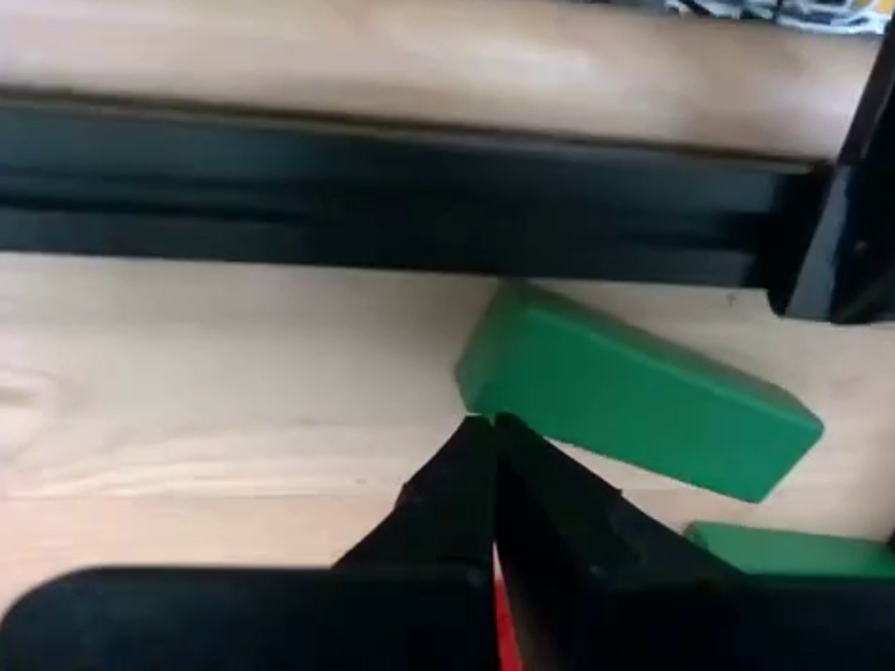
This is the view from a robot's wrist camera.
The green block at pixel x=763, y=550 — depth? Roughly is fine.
The depth is 0.15 m.

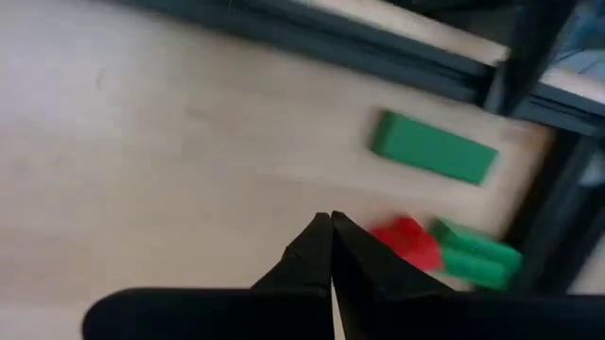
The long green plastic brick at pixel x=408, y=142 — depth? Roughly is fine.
The depth is 0.16 m.

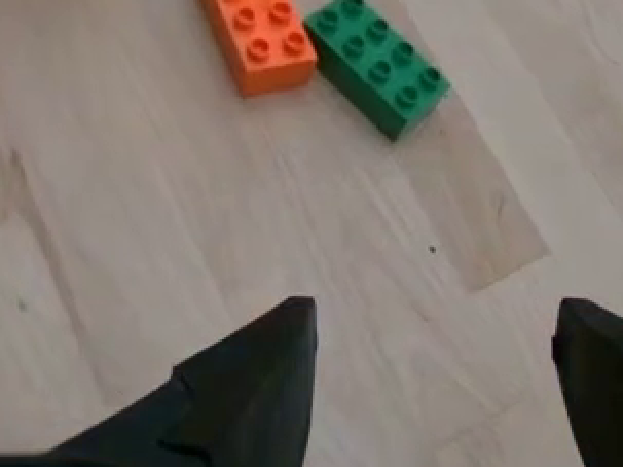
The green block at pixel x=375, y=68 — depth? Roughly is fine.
The depth is 0.28 m.

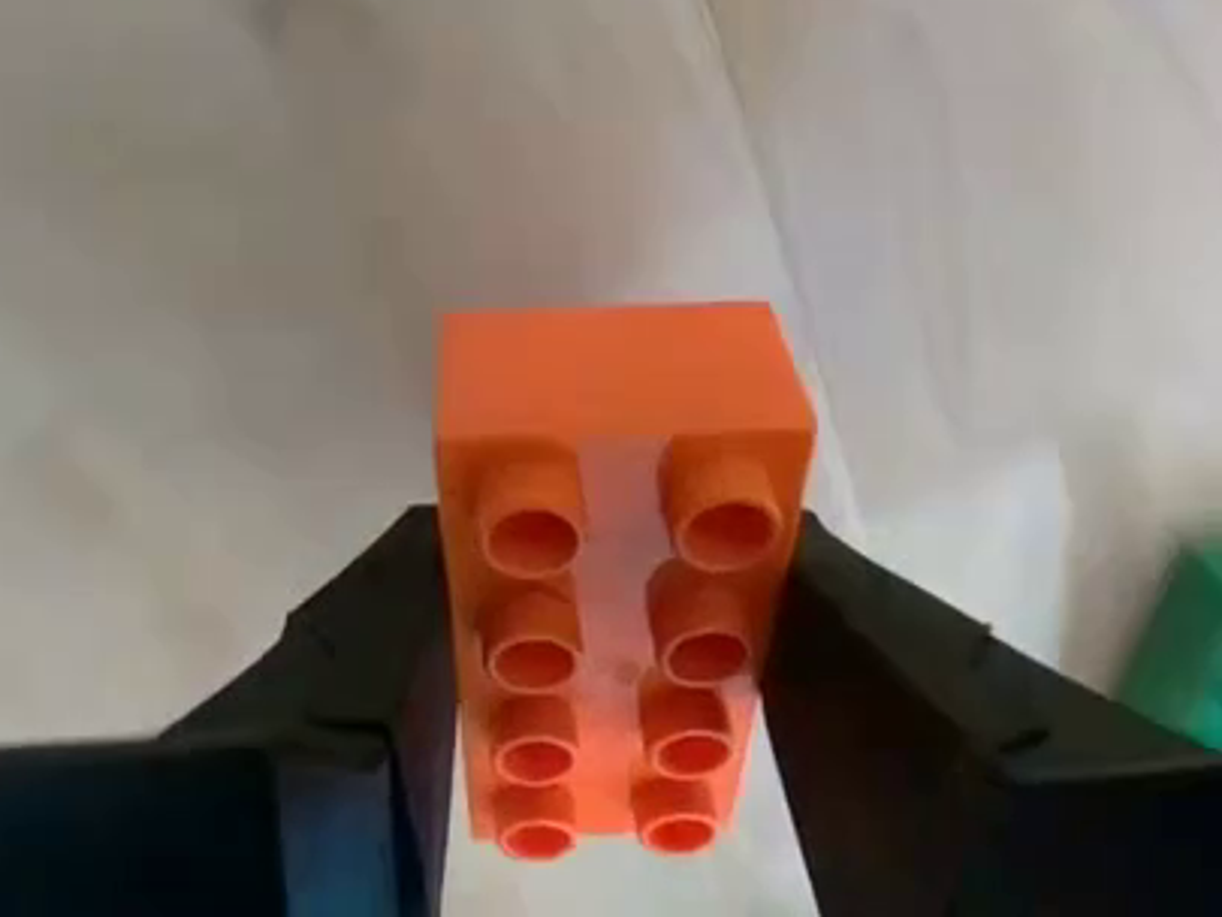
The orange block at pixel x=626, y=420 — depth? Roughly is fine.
The depth is 0.08 m.

